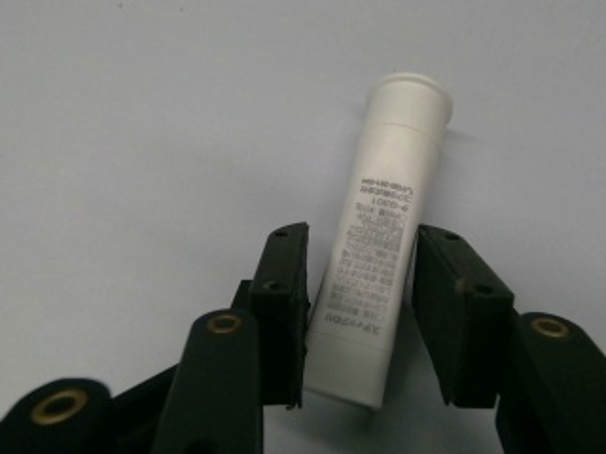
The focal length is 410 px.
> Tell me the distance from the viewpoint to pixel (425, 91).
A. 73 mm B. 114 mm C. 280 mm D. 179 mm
B
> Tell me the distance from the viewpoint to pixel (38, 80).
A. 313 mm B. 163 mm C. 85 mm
B
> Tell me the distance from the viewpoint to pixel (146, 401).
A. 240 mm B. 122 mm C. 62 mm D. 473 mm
C
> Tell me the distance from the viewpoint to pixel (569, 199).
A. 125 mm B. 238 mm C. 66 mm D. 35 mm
A
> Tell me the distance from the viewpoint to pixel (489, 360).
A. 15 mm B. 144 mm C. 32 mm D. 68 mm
D
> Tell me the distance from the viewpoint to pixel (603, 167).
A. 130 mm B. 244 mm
A
